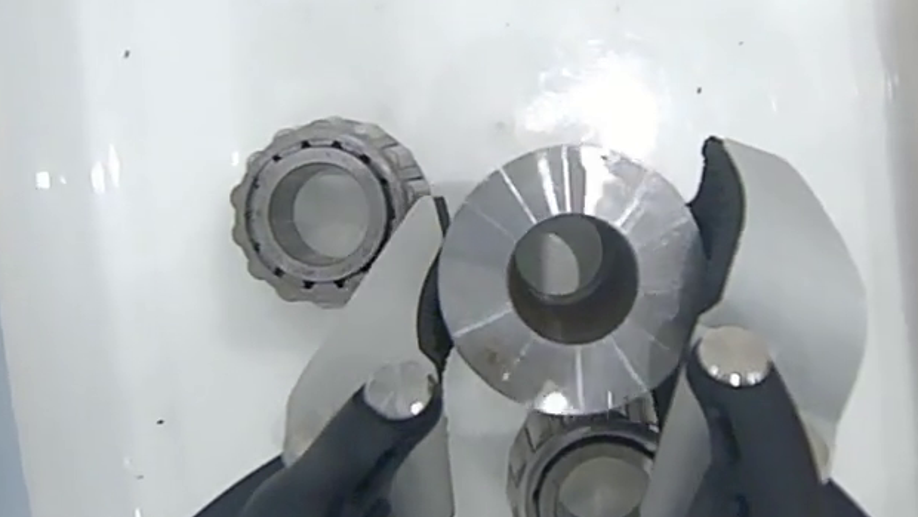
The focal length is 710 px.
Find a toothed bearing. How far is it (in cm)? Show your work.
Position in the image: (314, 255)
Endpoints: (260, 279), (375, 126)
Span in the image = √((375 - 260)² + (279 - 126)²) = 191 px
Actual span ≈ 3.7 cm
Depth = focal length · actual span / span in the image = 710 · 3.7 / 191 = 13.8 cm
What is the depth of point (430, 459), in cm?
8.7
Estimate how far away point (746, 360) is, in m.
0.085
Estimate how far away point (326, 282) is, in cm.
13.7
